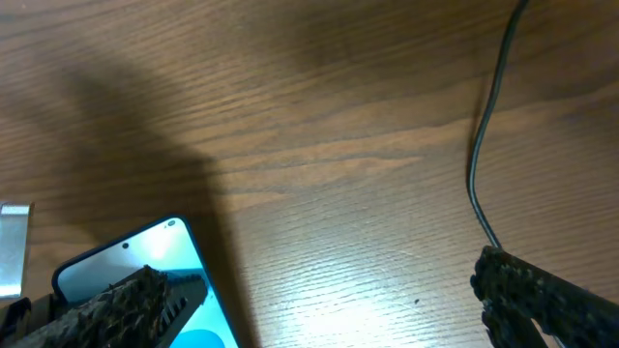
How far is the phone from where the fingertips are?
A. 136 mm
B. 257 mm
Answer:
A.
